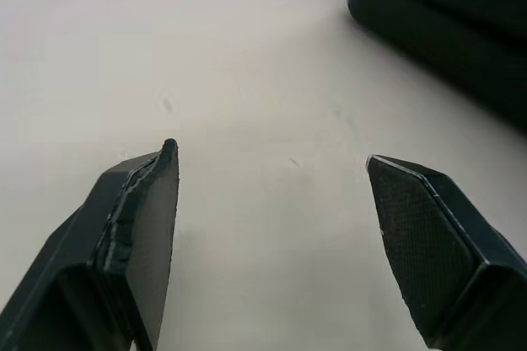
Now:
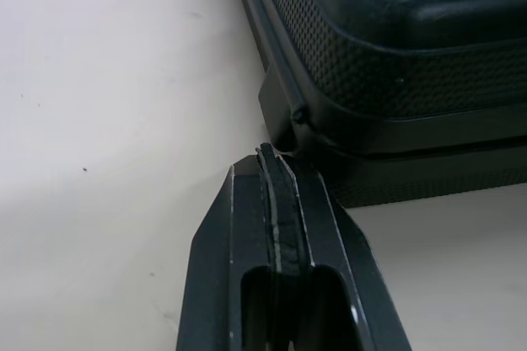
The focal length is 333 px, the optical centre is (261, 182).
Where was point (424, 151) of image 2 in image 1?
out of view
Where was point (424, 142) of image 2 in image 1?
out of view
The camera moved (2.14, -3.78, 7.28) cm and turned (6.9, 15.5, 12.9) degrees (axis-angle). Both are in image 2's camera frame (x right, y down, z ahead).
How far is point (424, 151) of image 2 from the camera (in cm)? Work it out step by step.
Same point in image 1: out of view, so can't triangulate
Depth by eye ≈ 7.6 cm
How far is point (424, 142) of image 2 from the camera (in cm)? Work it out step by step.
Same point in image 1: out of view, so can't triangulate
Depth by eye ≈ 7.1 cm
